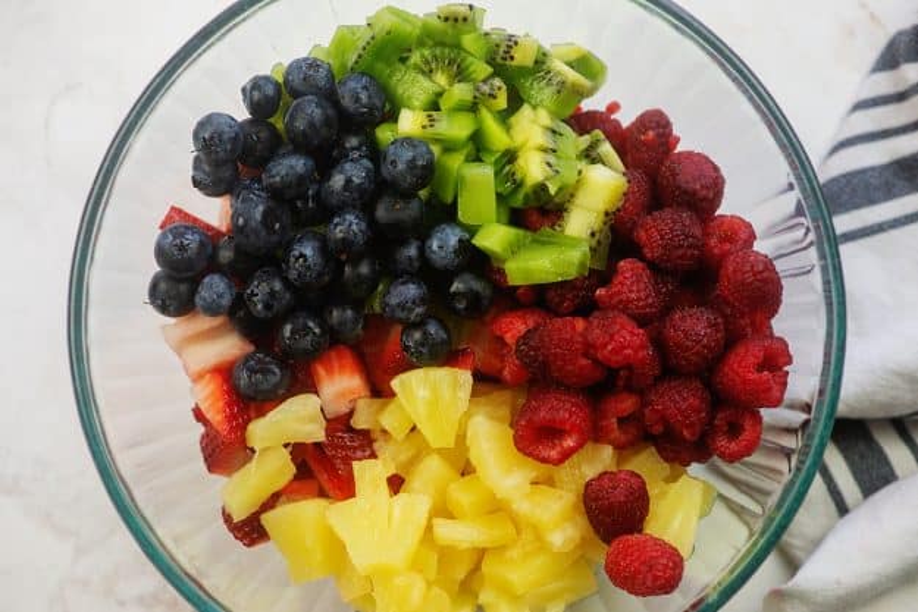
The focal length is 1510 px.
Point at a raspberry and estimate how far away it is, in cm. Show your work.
Location: (553, 424)
Opposite edges: (522, 452), (585, 395)
Size in pixels = sqrt((585 - 522)**2 + (452 - 395)**2) = 85 px
True size ~ 2.2 cm
Distance = focal length * true size / size in pixels = 1510 * 2.2 / 85 = 39.1 cm
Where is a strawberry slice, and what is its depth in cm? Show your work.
Location: (340, 379)
Opposite edges: (337, 345), (341, 414)
Size in pixels = sqrt((341 - 337)**2 + (414 - 345)**2) = 69 px
True size ~ 1.9 cm
Distance = focal length * true size / size in pixels = 1510 * 1.9 / 69 = 41.6 cm
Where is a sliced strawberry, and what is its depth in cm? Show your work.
Location: (193, 220)
Opposite edges: (166, 213), (225, 235)
Size in pixels = sqrt((225 - 166)**2 + (235 - 213)**2) = 63 px
True size ~ 1.7 cm
Distance = focal length * true size / size in pixels = 1510 * 1.7 / 63 = 40.7 cm
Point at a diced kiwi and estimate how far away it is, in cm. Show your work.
Location: (438, 125)
Opposite edges: (398, 122), (476, 128)
Size in pixels = sqrt((476 - 398)**2 + (128 - 122)**2) = 78 px
True size ~ 2.1 cm
Distance = focal length * true size / size in pixels = 1510 * 2.1 / 78 = 40.7 cm
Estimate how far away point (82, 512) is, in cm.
45.8
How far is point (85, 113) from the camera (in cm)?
48.8
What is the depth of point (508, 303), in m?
0.419
